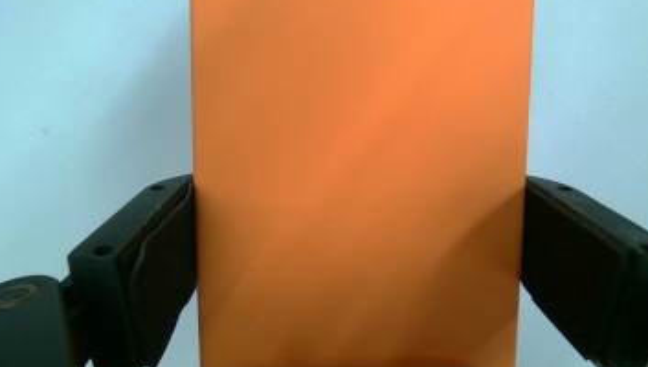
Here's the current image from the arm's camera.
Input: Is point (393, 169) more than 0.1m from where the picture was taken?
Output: Nope.
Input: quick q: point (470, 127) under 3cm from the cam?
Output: Nope.
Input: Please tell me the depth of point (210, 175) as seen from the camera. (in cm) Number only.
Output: 8.3
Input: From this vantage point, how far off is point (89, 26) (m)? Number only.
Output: 0.175
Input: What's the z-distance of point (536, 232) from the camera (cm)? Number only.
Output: 8.1
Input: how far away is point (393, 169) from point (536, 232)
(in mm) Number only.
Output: 32
